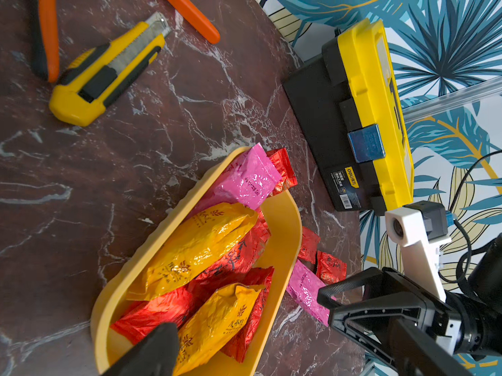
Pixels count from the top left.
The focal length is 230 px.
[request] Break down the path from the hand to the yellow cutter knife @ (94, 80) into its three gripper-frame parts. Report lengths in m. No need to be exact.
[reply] left: 0.16 meters; up: 0.09 meters; forward: 0.15 meters
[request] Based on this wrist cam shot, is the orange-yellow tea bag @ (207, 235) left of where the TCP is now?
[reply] yes
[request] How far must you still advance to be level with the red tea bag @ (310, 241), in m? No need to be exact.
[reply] 0.30 meters
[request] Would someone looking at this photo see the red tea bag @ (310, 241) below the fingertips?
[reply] no
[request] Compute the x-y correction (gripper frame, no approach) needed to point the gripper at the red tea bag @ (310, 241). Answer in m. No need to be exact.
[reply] right: 0.05 meters; down: 0.17 meters
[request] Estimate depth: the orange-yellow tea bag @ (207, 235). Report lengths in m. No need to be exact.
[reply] 0.19 meters
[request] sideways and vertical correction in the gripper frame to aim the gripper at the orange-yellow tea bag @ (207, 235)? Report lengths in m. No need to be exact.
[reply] left: 0.06 meters; down: 0.02 meters
